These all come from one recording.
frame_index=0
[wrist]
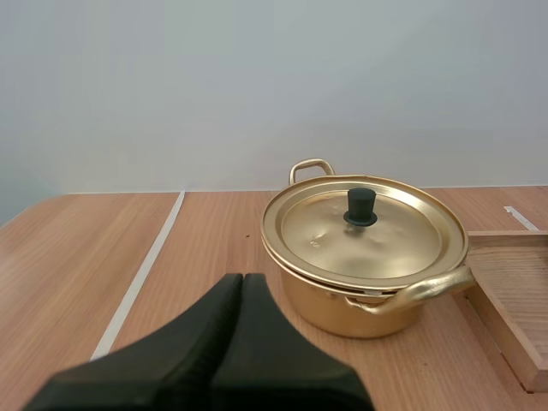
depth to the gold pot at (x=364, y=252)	25 cm
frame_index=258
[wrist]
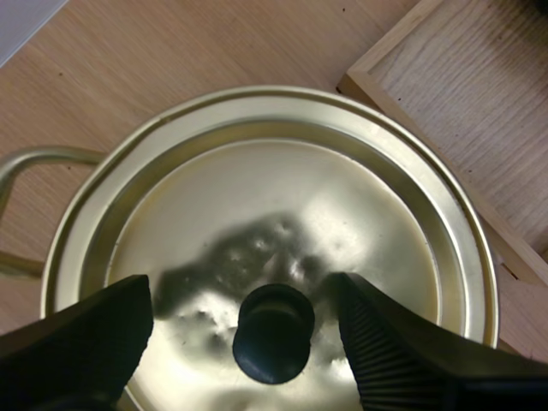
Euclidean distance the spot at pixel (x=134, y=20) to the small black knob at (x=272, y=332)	20 cm
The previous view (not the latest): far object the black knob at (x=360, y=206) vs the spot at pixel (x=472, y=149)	the spot at pixel (x=472, y=149)
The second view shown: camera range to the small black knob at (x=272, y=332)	9 cm
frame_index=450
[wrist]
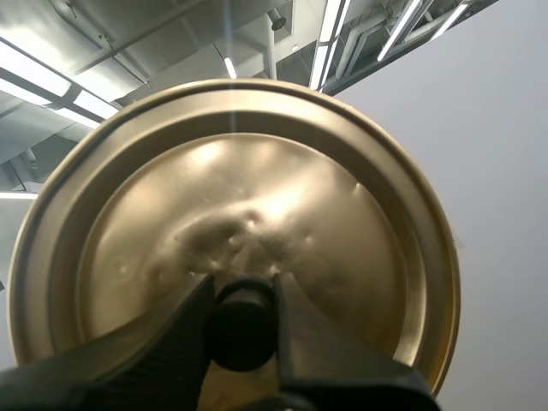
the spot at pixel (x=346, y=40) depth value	276 cm
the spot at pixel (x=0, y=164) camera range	240 cm
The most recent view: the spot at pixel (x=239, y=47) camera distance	233 cm
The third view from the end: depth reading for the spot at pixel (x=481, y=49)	40 cm
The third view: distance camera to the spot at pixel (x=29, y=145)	215 cm
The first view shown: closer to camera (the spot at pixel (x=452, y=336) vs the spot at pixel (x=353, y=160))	the spot at pixel (x=452, y=336)
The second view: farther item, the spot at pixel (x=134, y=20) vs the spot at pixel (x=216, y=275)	the spot at pixel (x=134, y=20)
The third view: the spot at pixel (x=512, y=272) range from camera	43 cm
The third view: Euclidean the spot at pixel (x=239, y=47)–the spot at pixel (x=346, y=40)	98 cm
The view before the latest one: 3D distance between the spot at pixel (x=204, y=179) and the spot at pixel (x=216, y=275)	4 cm
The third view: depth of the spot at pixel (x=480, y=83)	43 cm
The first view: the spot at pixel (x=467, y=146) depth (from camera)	47 cm
